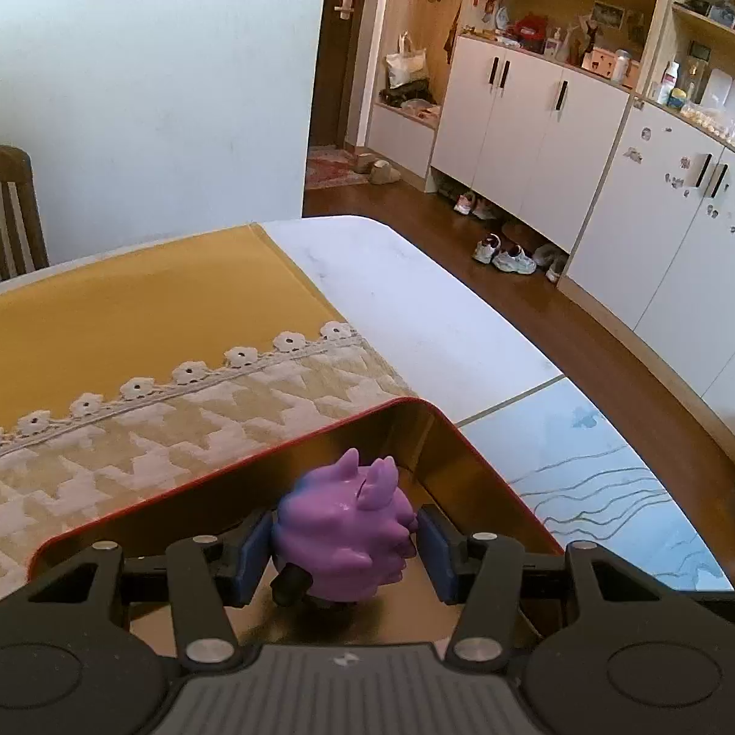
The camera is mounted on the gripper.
**Question:** left or right: which way does the gold tray at (478, 464) go to reach the patterned cloth at (105, 464)? Answer in JSON.
**Answer:** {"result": "left"}

**Question:** Pick the gold tray at (478, 464) as your reference: is the purple toy to the left or to the right in the frame? Answer in JSON.
**Answer:** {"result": "left"}

**Question:** Pretend the robot grabs the yellow cloth at (75, 324) and brings it to the gold tray at (478, 464). Does the gripper carry it left or right in the frame? Answer in JSON.
**Answer:** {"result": "right"}

**Question:** In the image, is the purple toy up or down from the yellow cloth at (75, 324)? Answer in JSON.
**Answer:** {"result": "down"}

**Question:** Would a 2.9 in gap between the fingers be too small for the purple toy? Answer in JSON.
**Answer:** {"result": false}

**Question:** In the image, is the yellow cloth at (75, 324) down or up with respect to the patterned cloth at (105, 464)? Answer in JSON.
**Answer:** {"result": "up"}

**Question:** Should the yellow cloth at (75, 324) go down or up in the frame in order to reach the gold tray at (478, 464)? Answer in JSON.
**Answer:** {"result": "down"}

**Question:** Which way does the purple toy need to move relative to the camera to reach the gold tray at (478, 464), farther or closer? Answer in JSON.
**Answer:** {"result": "farther"}

